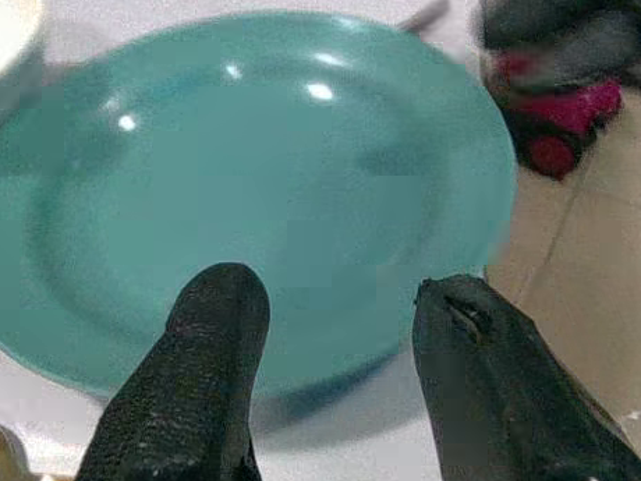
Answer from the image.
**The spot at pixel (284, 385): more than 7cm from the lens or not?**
Yes

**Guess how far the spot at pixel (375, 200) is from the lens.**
Approx. 24.3cm

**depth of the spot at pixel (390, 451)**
Approx. 17.9cm

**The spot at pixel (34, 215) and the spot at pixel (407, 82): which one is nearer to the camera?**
The spot at pixel (34, 215)

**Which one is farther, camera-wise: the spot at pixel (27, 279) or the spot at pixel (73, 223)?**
The spot at pixel (73, 223)

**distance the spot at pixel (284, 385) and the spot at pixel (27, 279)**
Approx. 10.5cm

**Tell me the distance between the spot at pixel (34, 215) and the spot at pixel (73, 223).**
Approx. 1.6cm

